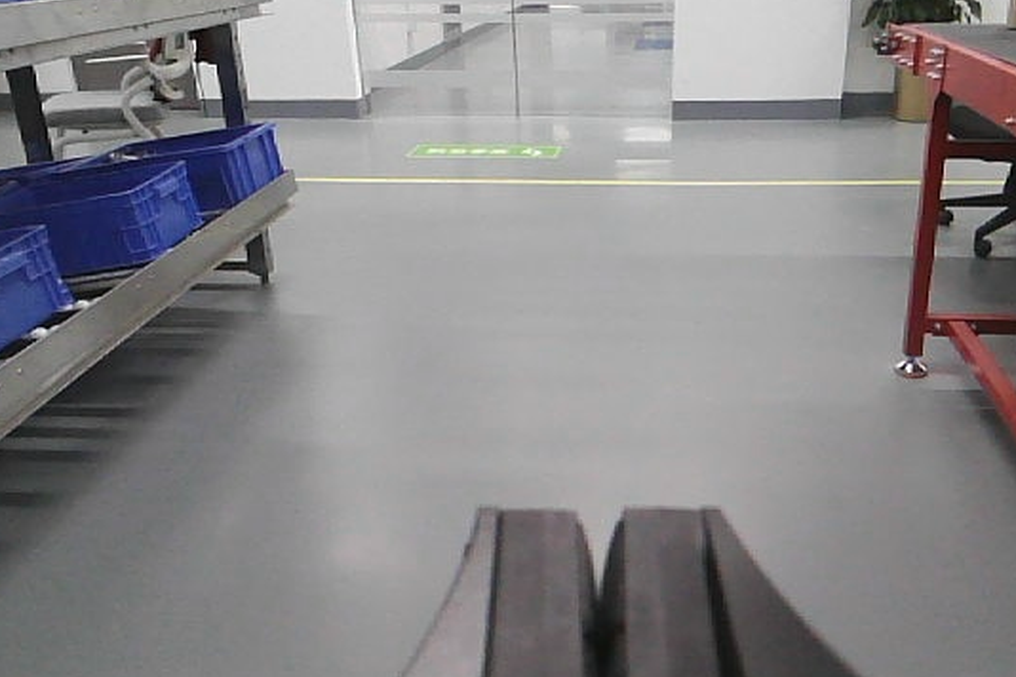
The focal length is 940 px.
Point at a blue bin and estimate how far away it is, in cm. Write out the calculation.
Position in the image: (25, 286)
Opposite edges: (31, 227), (31, 328)
Size in pixels = 328 − 227 = 101 px
Real size ≈ 18.9 cm
Distance = focal length × real size ÷ size in pixels = 940 × 18.9 ÷ 101 = 175.9 cm
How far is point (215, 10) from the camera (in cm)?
228.9
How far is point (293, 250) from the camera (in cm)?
329.4
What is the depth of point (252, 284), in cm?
297.0
